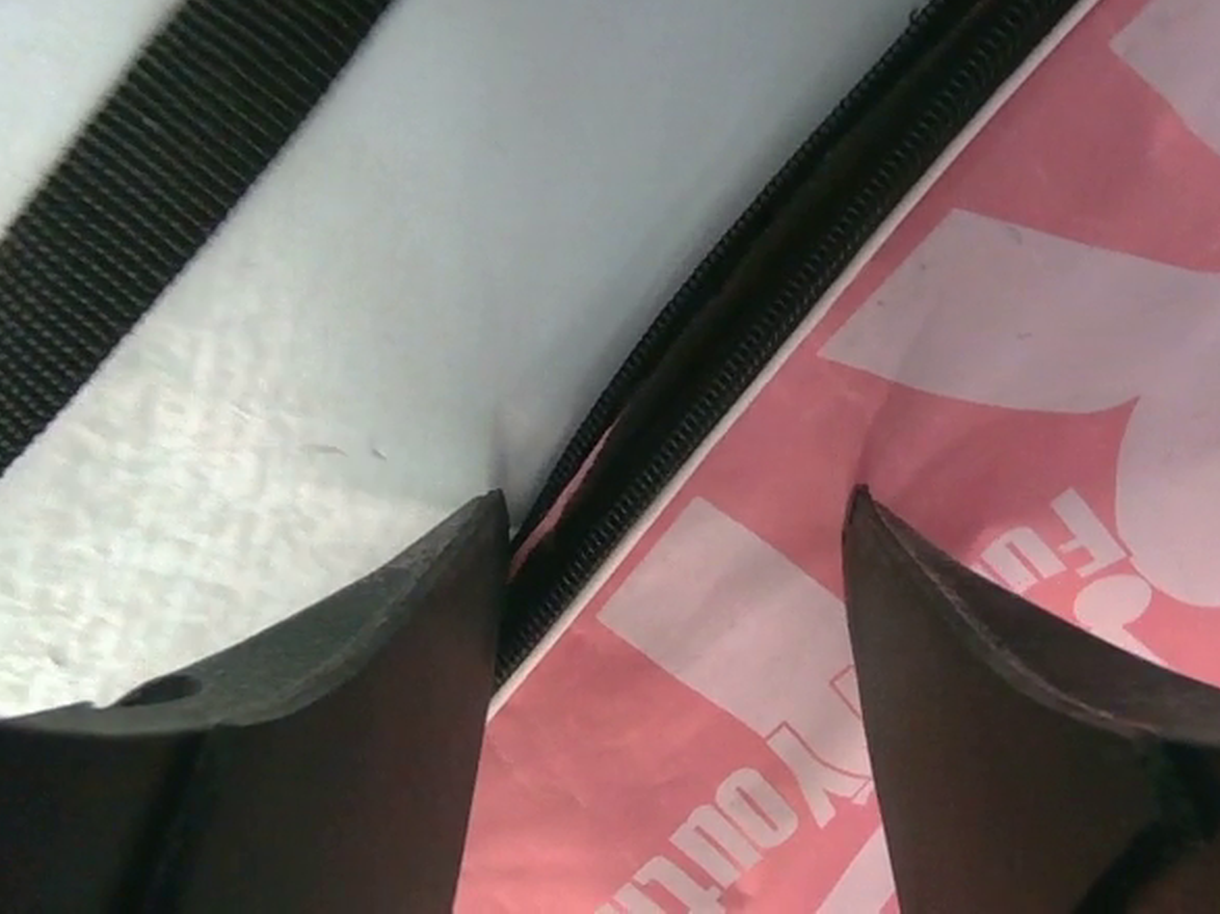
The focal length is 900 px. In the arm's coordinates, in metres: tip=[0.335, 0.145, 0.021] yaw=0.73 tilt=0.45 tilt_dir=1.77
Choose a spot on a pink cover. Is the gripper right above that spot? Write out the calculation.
Pink cover: at (1175, 368)
Spot straight below the gripper: (673, 511)
Gap right in the image ~ 0.091 m
Gap up in the image ~ 0.018 m
Image right, in the arm's axes = (cos(yaw), sin(yaw)) = (cos(0.73), sin(0.73)) = (0.745, 0.667)
Image up, in the arm's axes = (-sin(yaw), cos(yaw)) = (-0.667, 0.745)
Move = gap right * image right + gap up * image up = 0.091 * (0.745, 0.667) + 0.018 * (-0.667, 0.745) = (0.056, 0.074) m
Goal = tip + move = (0.335, 0.145) + (0.056, 0.074) = (0.391, 0.219) m
Length of the move = sqrt(0.056**2 + 0.074**2) = 0.093 m
Lined up (within 0.02 m)? 0.093 >= 0.02, so no
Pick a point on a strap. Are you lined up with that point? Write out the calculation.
Strap: at (240, 63)
Spot straight below the gripper: (673, 511)
Gap right in the image ~ -0.054 m
Gap up in the image ~ 0.071 m
Image right, in the arm's axes = (cos(yaw), sin(yaw)) = (cos(0.73), sin(0.73)) = (0.745, 0.667)
Image up, in the arm's axes = (-sin(yaw), cos(yaw)) = (-0.667, 0.745)
Move = gap right * image right + gap up * image up = -0.054 * (0.745, 0.667) + 0.071 * (-0.667, 0.745) = (-0.088, 0.017) m
Goal = tip + move = (0.335, 0.145) + (-0.088, 0.017) = (0.247, 0.162) m
Length of the move = sqrt((-0.088)**2 + 0.017**2) = 0.090 m
Lined up (within 0.02 m)? 0.090 >= 0.02, so no
